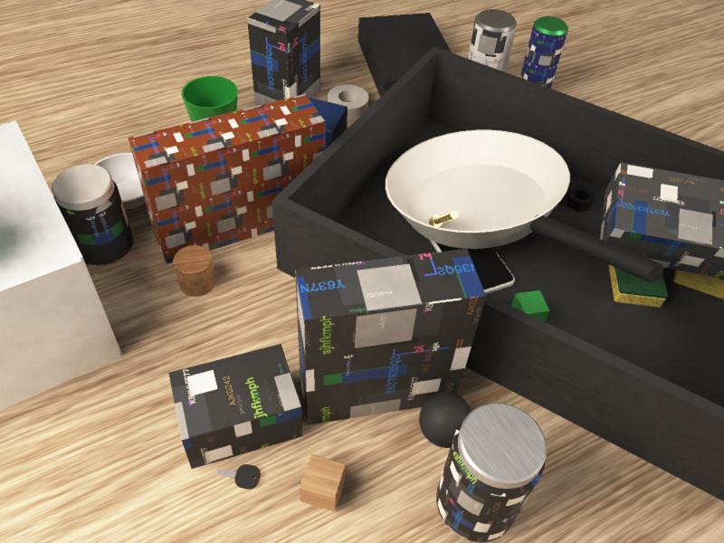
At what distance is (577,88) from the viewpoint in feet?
3.798

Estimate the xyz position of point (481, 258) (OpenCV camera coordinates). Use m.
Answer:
(0.155, -0.017, 0.877)

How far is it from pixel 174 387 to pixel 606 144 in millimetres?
659

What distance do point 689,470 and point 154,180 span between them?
646 mm

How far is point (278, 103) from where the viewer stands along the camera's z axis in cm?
82.8

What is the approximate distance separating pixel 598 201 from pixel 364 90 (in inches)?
15.98

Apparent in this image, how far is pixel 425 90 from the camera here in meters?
1.016

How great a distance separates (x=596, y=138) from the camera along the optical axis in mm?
941

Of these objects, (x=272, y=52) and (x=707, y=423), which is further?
(x=272, y=52)

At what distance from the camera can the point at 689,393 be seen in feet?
2.069

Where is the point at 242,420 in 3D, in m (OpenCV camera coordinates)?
(-0.116, 0.144, 0.652)

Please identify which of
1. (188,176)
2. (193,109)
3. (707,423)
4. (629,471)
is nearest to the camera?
(707,423)

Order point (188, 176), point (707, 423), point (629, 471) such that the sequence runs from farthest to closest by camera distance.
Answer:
point (188, 176) → point (629, 471) → point (707, 423)

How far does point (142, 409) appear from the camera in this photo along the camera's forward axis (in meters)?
0.727

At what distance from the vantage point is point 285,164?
83.0 cm

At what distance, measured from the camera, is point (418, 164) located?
0.971m

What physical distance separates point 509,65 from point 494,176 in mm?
335

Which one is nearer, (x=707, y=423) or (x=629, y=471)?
(x=707, y=423)

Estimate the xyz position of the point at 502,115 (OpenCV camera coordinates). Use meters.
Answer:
(0.208, -0.231, 0.999)

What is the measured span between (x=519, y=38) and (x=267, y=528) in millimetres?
988

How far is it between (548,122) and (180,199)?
20.72 inches

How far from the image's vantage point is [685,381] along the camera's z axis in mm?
778

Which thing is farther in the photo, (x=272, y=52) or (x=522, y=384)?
(x=272, y=52)
